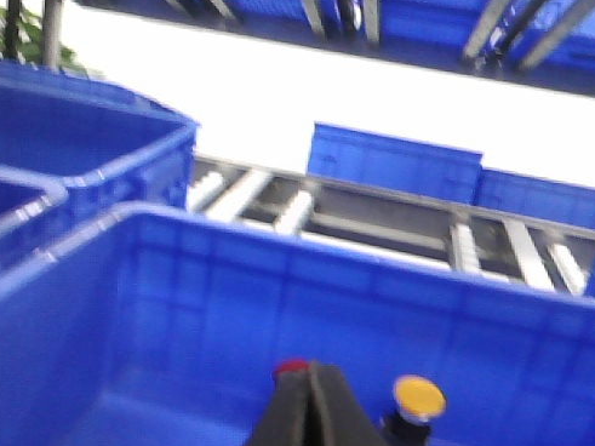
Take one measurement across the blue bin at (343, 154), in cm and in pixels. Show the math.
Actual size ≈ 30.8 cm
Opposite edges: (312, 148), (477, 179)
Apparent size = sqrt((477 - 312)^2 + (179 - 148)^2) = 168 px
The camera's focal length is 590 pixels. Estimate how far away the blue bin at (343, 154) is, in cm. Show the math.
Depth = focal length * actual size / apparent size = 590 * 30.8 / 168 = 108.2 cm
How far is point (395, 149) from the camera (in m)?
1.08
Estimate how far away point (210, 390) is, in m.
0.50
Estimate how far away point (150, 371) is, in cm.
51.2
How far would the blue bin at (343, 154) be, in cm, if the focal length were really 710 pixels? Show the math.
Depth = focal length * actual size / apparent size = 710 * 30.8 / 168 = 130.2 cm
